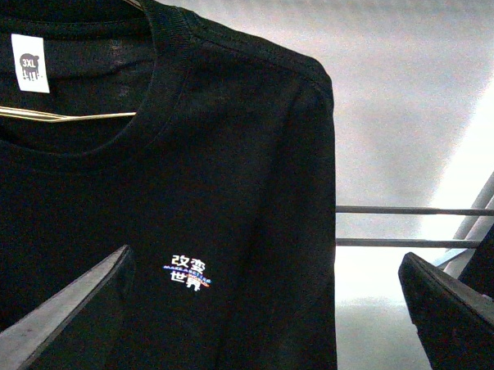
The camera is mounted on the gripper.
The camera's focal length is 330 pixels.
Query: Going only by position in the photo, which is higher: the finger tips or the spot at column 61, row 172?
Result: the spot at column 61, row 172
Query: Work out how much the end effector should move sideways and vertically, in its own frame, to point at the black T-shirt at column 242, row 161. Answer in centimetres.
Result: 0.2 centimetres to the left, 2.8 centimetres down
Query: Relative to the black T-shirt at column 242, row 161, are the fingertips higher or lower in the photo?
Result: lower
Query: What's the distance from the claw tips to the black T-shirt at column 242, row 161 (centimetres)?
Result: 14.8 centimetres
